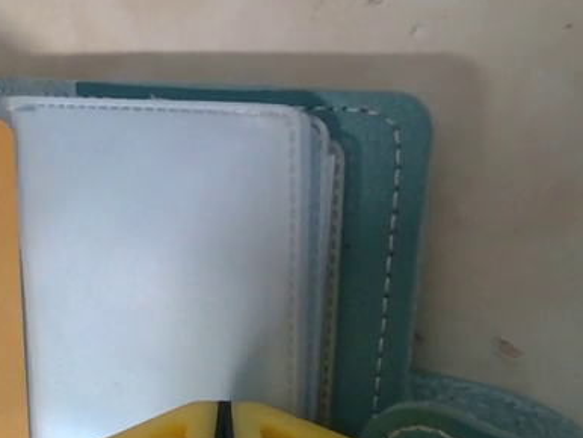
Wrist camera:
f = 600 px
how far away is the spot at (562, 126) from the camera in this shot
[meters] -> 0.081 metres
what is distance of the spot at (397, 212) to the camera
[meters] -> 0.082 metres
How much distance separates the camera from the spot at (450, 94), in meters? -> 0.084 metres
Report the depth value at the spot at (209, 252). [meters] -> 0.089 metres
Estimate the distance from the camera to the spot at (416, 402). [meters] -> 0.085 metres
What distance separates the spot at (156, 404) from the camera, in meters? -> 0.099 metres
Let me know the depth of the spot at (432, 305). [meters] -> 0.091 metres
